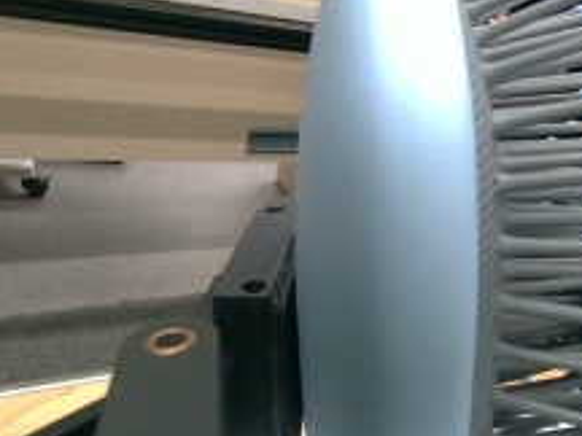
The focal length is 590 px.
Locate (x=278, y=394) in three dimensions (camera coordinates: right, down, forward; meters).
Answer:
(-0.001, 0.024, 0.082)

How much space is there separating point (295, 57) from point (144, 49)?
32.2 cm

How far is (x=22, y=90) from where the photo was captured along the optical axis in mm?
1189

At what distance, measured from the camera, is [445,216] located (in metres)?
0.063

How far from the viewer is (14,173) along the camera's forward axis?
5.626 feet

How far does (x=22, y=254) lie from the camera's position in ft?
4.980

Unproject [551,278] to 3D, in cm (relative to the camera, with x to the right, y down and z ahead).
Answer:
(3.8, 0.9, 8.2)

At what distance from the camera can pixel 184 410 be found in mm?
64

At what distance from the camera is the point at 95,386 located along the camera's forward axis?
37.2 centimetres

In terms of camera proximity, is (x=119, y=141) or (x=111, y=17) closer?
(x=111, y=17)

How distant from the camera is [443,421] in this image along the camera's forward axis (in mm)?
66

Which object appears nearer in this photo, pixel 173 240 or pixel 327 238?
pixel 327 238

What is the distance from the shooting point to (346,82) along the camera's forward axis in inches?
2.66

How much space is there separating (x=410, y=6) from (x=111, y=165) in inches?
80.98

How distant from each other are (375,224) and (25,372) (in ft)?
4.188

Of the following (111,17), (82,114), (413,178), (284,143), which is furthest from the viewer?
(284,143)

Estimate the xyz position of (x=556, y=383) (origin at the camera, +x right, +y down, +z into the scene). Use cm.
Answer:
(3.8, 2.4, 7.9)

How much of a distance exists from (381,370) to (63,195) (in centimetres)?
185.8

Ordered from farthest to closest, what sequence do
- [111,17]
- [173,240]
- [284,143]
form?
1. [173,240]
2. [284,143]
3. [111,17]

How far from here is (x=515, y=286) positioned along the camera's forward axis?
0.272 feet

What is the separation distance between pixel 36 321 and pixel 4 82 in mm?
496

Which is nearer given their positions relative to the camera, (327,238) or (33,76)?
(327,238)
